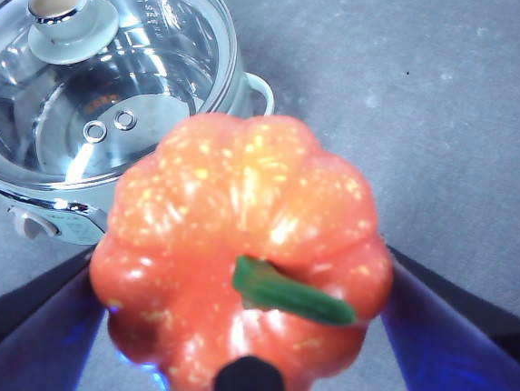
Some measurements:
Relative to the hand, does the pot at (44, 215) fall on the left or right?
Answer:
left
Measure how far the orange pumpkin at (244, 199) is from the gripper's fingertips. Use inches. Number only.
Answer:
1.7
What advance is still needed to bring the fingertips level with the pot? Use inches. Number only.
Answer:
6.4
